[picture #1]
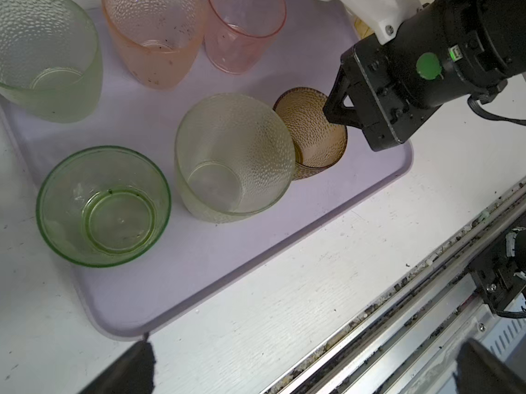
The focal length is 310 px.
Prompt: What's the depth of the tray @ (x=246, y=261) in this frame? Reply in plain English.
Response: 31.1 centimeters, roughly.

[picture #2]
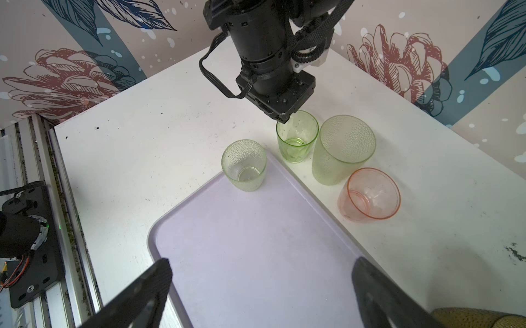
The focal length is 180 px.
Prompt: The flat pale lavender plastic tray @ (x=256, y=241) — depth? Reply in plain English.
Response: It's about 31.7 centimeters away.

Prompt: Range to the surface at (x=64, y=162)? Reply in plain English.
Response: Roughly 40.5 centimeters from the viewpoint.

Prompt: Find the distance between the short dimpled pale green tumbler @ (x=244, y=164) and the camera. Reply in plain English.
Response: Estimated at 37.3 centimeters.

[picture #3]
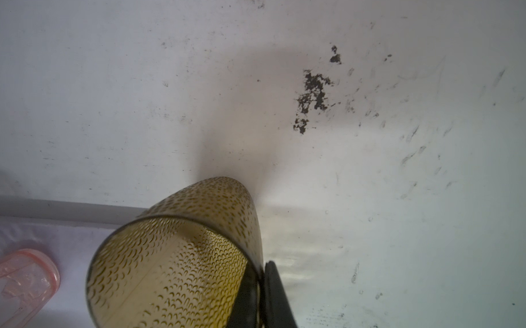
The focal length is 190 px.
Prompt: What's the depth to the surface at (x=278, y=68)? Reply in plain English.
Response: 15.2 centimeters.

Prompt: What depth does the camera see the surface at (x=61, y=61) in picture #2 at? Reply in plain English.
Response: About 43.2 centimeters from the camera.

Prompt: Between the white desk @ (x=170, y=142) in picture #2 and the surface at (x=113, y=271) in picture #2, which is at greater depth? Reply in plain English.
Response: The white desk @ (x=170, y=142) in picture #2 is the farther one.

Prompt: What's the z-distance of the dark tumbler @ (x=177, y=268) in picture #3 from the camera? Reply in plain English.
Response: The depth is 12.9 centimeters.

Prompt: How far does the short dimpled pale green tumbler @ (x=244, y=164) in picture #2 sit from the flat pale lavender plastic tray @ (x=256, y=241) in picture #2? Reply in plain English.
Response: Best guess: 13.7 centimeters.

